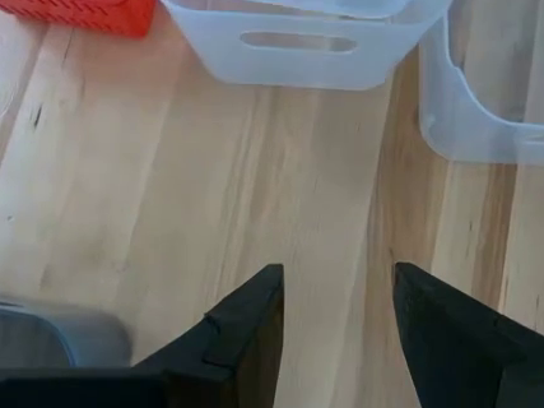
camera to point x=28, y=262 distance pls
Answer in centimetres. Its depth is about 24.9cm.
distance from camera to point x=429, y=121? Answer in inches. About 9.9in.
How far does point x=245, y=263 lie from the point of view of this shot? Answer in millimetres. Depth: 244mm.
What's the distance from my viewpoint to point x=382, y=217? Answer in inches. The depth is 9.7in.
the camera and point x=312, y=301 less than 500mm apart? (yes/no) yes
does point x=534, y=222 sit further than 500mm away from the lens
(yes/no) no
